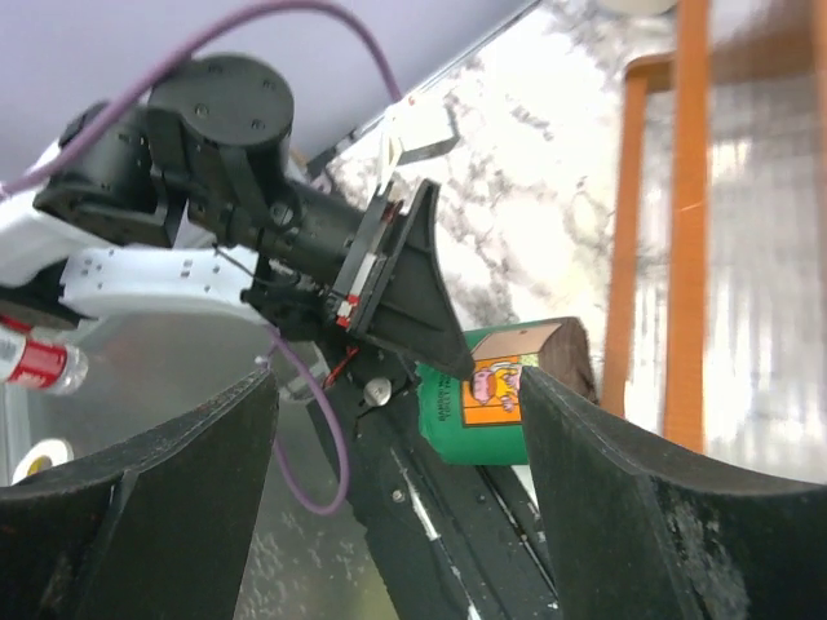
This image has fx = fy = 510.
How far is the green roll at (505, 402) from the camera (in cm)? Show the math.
Actual span ≈ 10.3 cm
Edges: (495, 327), (514, 464)
Span in pixels = √((514 - 495)² + (464 - 327)²) = 138 px
Distance from the camera = focal length · actual span / span in pixels = 510 · 10.3 / 138 = 38.1 cm
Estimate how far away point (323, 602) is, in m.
0.451
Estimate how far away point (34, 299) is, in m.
0.448
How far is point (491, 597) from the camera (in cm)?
40.6
